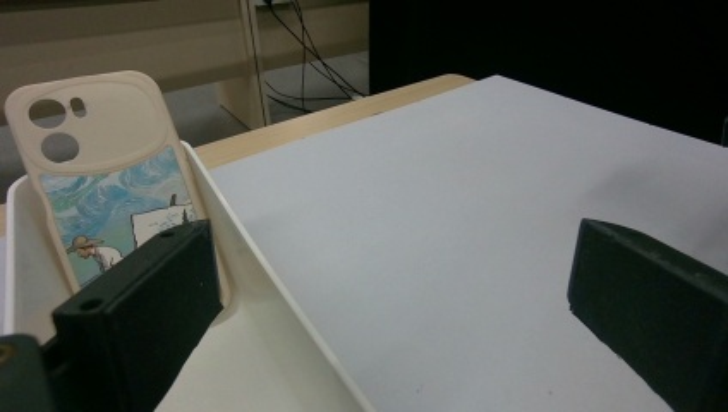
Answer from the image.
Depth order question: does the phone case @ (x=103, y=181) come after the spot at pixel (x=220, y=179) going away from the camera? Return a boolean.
false

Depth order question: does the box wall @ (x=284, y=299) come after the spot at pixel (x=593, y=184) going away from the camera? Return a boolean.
false

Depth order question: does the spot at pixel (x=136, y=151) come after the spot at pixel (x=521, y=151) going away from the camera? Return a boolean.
false

